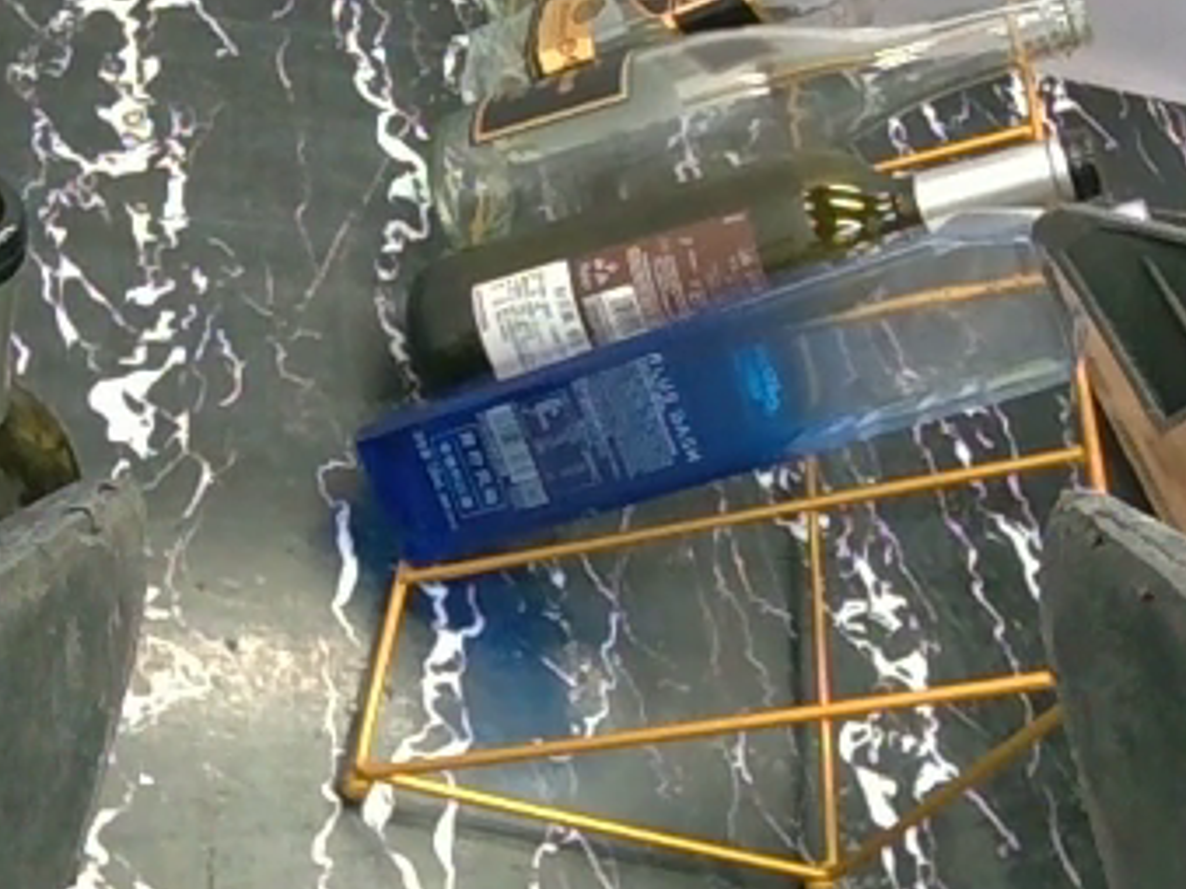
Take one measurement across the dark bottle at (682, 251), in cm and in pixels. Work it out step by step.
Actual size ~ 28.5 cm
Edge pixels: (408, 335), (1070, 133)
Size in the image = sqrt((1070 - 408)**2 + (335 - 133)**2) = 692 px
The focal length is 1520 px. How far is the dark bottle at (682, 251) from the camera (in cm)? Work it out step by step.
Depth = focal length * actual size / size in the image = 1520 * 28.5 / 692 = 62.6 cm
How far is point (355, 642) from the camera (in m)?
0.604
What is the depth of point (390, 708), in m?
0.592
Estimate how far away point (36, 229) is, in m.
0.667
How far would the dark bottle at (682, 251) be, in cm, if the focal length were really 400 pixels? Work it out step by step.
Depth = focal length * actual size / size in the image = 400 * 28.5 / 692 = 16.5 cm
